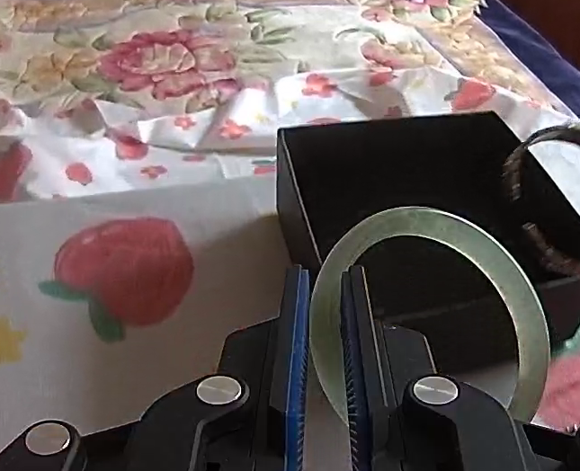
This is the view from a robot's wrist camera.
[request] Roughly how far is point (x=186, y=359) from point (x=190, y=368) in the actual scene (cm)? Format: JSON
[reply] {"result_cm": 0.5}
[request] Point (x=261, y=237) and point (x=69, y=303): distance (cm)? Format: JSON
[reply] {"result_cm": 11.0}
[request] What is the depth value of point (x=491, y=337) (cm)? Format: JSON
[reply] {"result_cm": 22.3}
